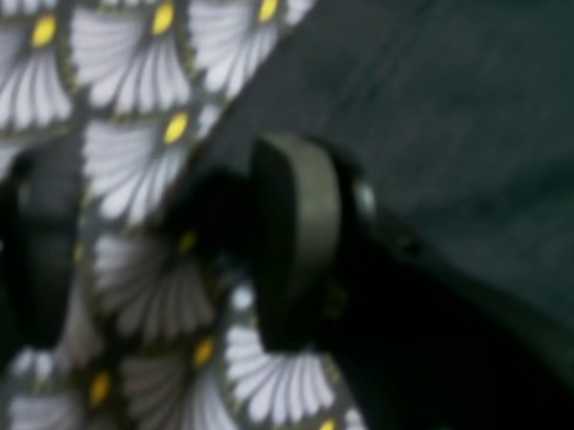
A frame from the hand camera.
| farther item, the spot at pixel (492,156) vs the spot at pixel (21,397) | the spot at pixel (492,156) |
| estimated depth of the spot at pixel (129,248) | 11.4 centimetres |
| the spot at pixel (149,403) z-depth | 11.4 centimetres |
